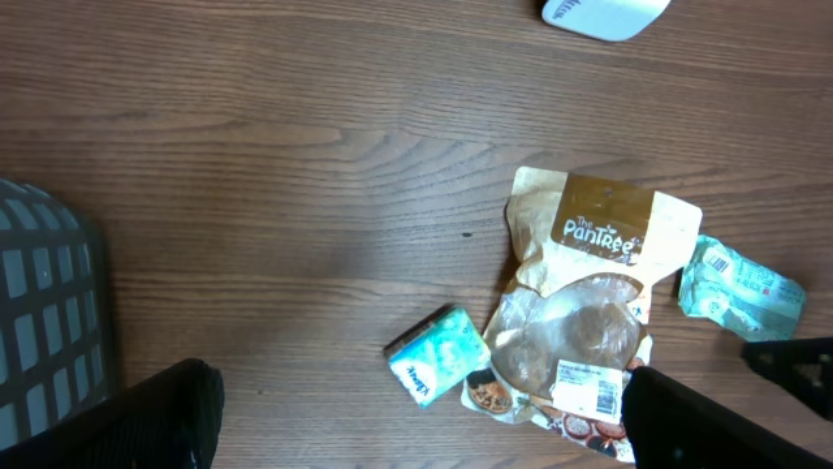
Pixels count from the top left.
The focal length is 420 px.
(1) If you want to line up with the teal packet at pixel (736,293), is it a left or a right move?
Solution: right
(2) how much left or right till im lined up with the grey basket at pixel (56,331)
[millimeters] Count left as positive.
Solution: 204
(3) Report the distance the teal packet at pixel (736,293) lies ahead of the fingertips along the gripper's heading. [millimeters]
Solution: 265
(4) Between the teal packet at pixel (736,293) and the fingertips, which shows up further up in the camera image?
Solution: the teal packet at pixel (736,293)
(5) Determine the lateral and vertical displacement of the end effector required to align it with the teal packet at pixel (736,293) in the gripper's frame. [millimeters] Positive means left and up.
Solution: [-303, -153]
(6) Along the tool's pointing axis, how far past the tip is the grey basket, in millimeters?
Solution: 116
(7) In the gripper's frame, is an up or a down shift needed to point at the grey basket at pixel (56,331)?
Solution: down
